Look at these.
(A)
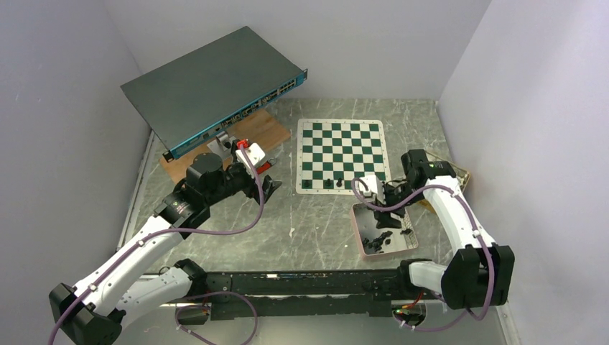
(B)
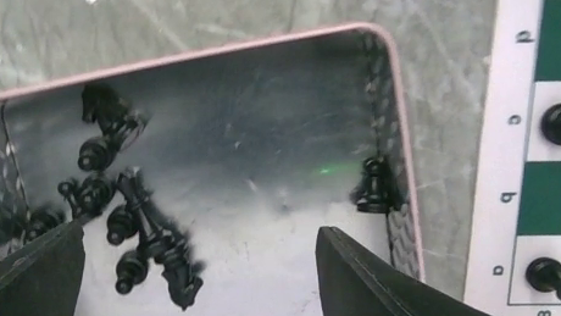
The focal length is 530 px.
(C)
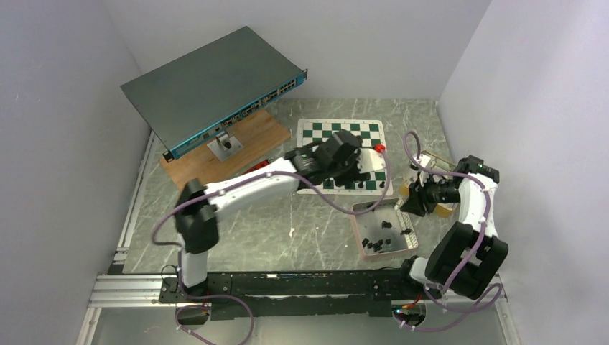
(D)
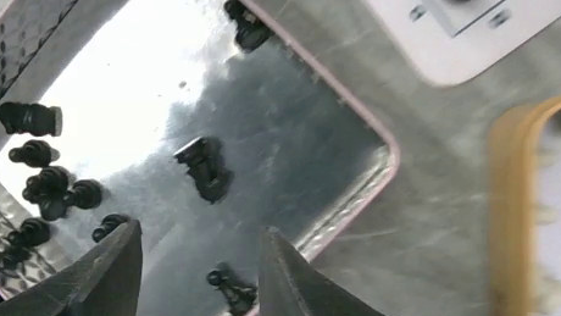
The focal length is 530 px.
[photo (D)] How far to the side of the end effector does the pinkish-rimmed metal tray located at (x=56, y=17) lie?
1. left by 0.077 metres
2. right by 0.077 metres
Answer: 1
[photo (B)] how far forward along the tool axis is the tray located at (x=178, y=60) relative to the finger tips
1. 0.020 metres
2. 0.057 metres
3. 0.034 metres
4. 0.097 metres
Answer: 4
